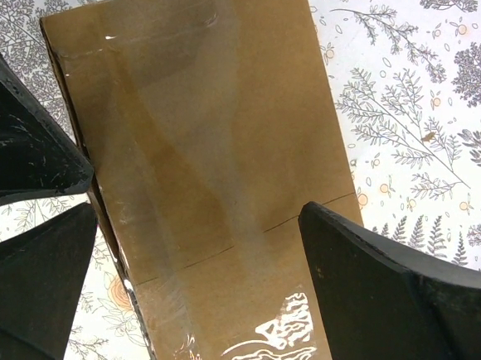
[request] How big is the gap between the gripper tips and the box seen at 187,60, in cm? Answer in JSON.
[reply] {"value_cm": 6.3}
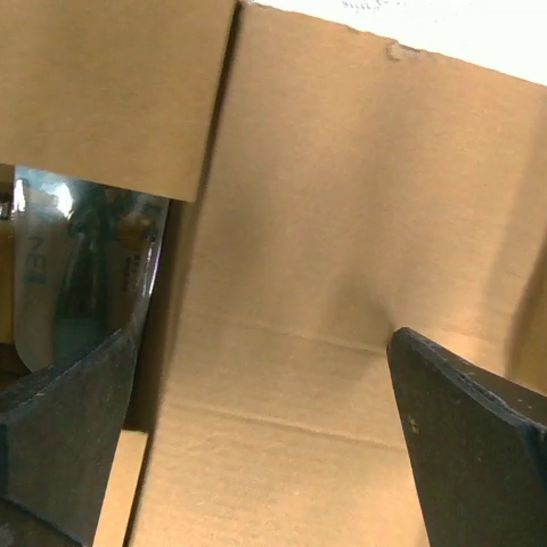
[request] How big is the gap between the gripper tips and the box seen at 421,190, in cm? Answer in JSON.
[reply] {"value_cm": 6.5}
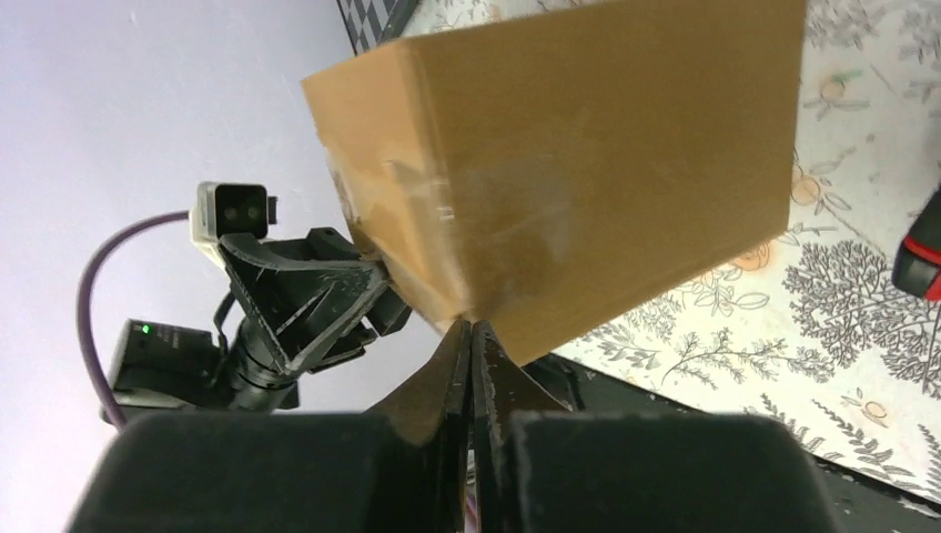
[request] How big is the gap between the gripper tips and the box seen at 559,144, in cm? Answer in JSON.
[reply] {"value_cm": 6.3}
